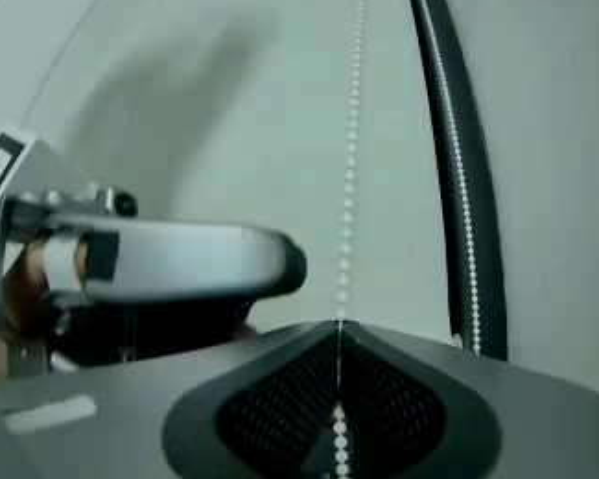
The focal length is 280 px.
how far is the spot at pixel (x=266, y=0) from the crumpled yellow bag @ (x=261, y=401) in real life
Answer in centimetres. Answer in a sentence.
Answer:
I don't see any crumpled yellow bag in this image.
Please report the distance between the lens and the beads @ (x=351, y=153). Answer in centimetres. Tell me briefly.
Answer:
Close to 27.1 cm.
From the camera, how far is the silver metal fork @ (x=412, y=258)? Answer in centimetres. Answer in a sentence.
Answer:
No silver metal fork in view, so I can't say.
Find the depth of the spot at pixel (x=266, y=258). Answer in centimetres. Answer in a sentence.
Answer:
Its depth is about 10.4 cm.
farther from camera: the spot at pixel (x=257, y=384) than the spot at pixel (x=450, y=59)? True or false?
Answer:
false
